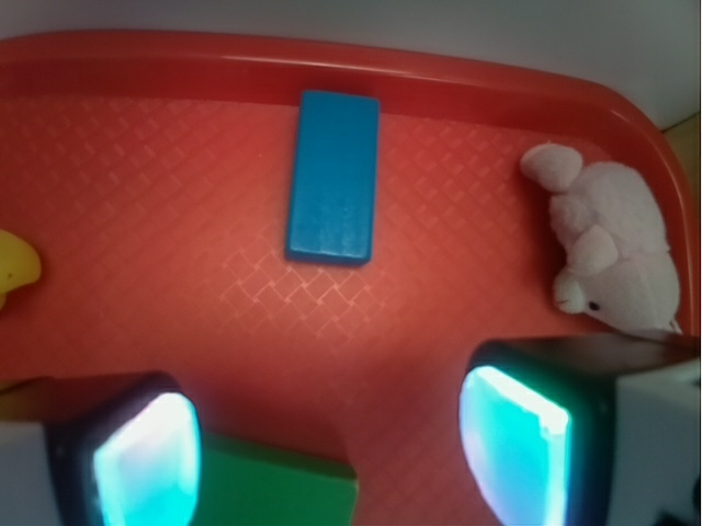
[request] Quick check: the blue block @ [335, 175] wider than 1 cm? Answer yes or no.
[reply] Yes
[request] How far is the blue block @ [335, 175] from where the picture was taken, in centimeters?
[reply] 12.8 cm
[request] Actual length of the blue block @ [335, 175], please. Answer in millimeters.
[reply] 64 mm
